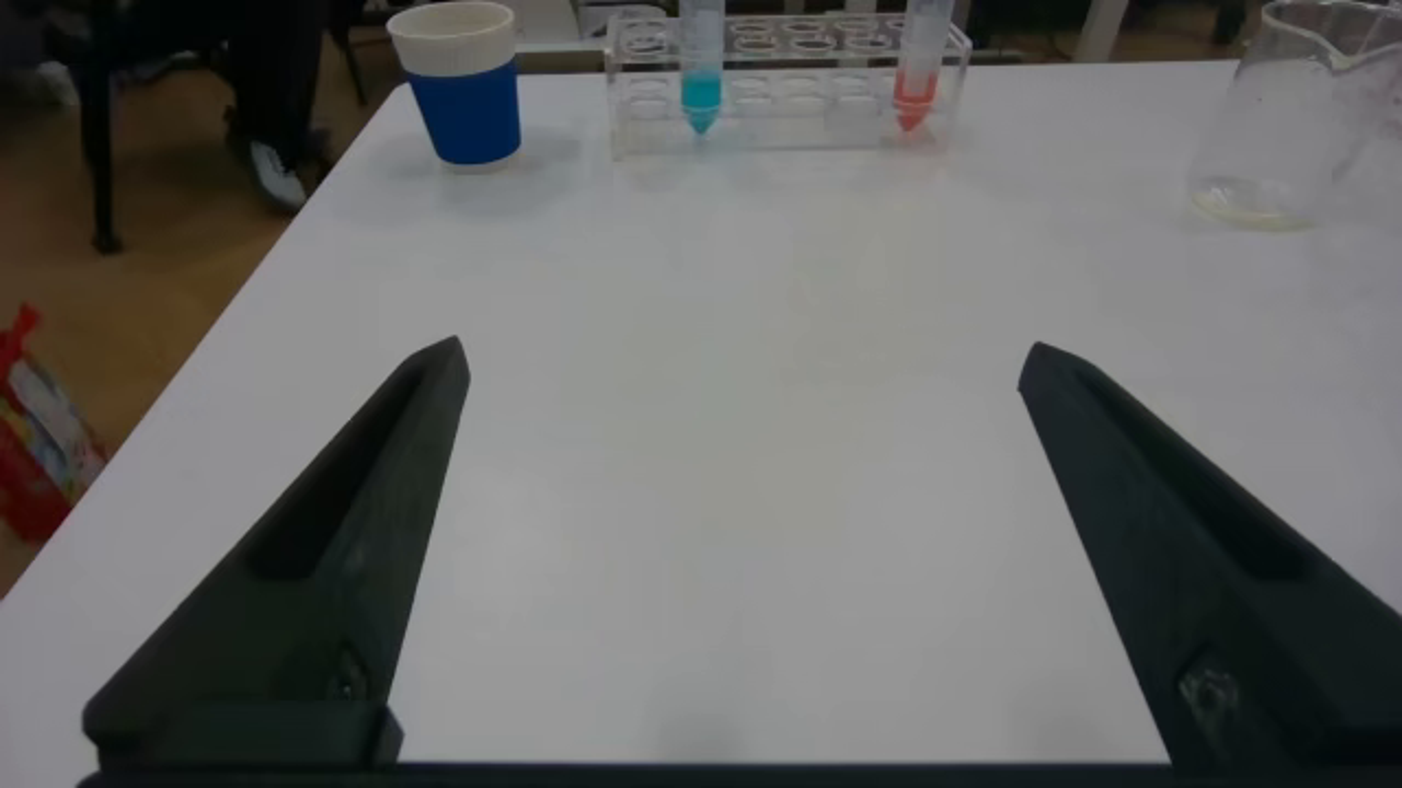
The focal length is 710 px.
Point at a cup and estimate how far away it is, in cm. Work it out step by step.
Pixel: (465, 117)
Edge pixels: (411, 89), (516, 83)
Apparent size = sqrt((516 - 411)^2 + (89 - 83)^2) = 105 px
True size: about 6.5 cm
Distance from the camera = focal length * true size / apparent size = 710 * 6.5 / 105 = 44.0 cm
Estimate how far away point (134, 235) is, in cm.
182.5
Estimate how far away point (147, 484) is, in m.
0.288
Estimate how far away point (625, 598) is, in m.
0.248
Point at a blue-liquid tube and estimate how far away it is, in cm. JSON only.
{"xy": [704, 33], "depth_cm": 44.8}
